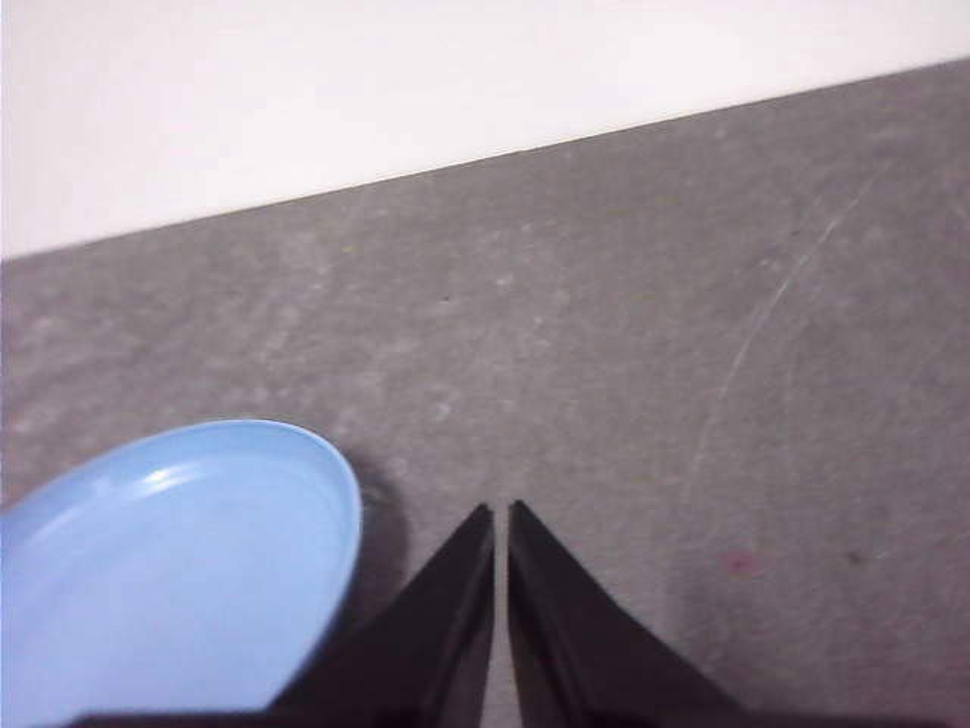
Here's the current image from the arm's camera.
three-part gripper move to the blue plate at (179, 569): 0.141 m to the left / 0.123 m down / 0.146 m forward
